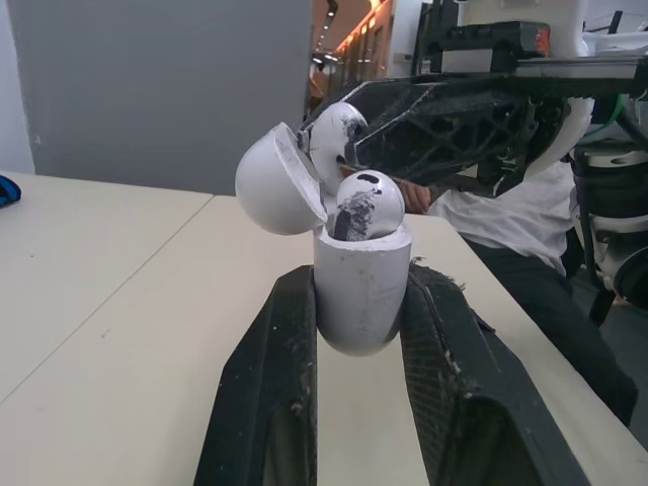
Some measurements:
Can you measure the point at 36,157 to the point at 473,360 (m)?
0.866 metres or so.
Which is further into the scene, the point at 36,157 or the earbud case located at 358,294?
The point at 36,157, it's more distant.
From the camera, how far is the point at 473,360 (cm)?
Its depth is about 6.2 centimetres.
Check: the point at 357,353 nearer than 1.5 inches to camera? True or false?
false
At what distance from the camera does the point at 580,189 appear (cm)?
I'd estimate 27.0 centimetres.
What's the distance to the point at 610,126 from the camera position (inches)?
That's 8.8 inches.
